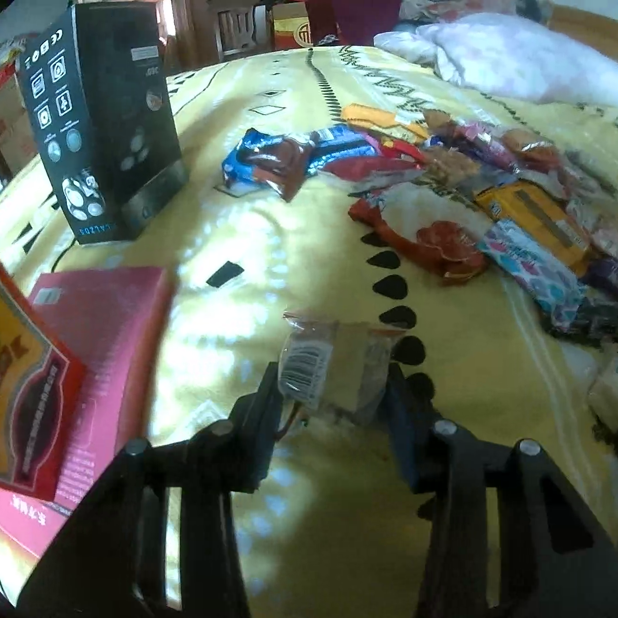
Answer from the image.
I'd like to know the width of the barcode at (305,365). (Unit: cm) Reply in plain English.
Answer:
The true width of the barcode at (305,365) is 1.6cm.
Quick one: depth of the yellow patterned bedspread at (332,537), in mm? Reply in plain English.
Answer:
The distance from the camera to the yellow patterned bedspread at (332,537) is 81mm.
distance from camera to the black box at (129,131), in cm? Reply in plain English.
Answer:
The black box at (129,131) lies at roughly 14.3cm from the camera.
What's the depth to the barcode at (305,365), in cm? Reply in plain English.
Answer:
From the lens, the barcode at (305,365) is about 10.1cm away.
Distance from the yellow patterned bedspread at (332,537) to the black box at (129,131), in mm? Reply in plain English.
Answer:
The direct distance between the black box at (129,131) and the yellow patterned bedspread at (332,537) works out to 258mm.
